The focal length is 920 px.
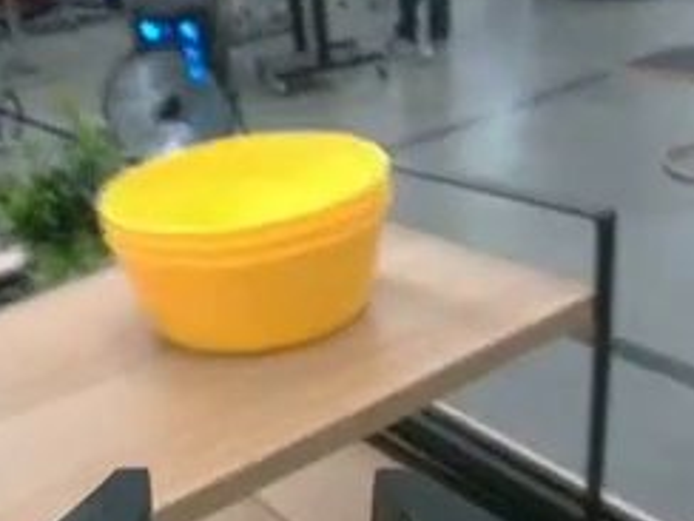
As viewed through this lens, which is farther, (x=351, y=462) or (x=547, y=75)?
(x=547, y=75)

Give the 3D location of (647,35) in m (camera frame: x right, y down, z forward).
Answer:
(1.360, -1.036, 4.739)

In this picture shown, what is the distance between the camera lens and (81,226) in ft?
2.336

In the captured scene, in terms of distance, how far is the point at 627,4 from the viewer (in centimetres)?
538.2

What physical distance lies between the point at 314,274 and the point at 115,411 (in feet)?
0.303

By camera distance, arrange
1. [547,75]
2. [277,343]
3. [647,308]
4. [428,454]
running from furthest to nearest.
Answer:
[547,75]
[647,308]
[428,454]
[277,343]

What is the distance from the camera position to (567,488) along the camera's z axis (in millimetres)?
488

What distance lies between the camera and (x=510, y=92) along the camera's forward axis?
4239 millimetres

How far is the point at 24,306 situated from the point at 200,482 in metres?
0.190

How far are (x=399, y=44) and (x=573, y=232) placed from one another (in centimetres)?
211.1

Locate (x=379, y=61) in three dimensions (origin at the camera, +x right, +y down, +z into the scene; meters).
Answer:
(0.133, -0.986, 4.818)

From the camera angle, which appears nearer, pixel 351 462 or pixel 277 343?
pixel 277 343

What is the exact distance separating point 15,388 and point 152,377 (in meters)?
0.059

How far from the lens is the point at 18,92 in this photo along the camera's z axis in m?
4.177

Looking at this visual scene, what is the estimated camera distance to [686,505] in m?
1.763

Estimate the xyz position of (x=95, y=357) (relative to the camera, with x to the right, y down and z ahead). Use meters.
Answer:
(-0.109, 0.042, 0.387)

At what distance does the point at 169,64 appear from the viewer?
3465 millimetres

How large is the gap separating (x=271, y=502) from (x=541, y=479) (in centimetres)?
14.6

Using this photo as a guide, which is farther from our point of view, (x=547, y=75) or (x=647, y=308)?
(x=547, y=75)

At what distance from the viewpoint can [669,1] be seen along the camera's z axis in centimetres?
531.2

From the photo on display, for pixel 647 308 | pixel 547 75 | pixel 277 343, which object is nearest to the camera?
pixel 277 343

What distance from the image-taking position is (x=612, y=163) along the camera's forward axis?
335.4cm

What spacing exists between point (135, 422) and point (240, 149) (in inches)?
5.58
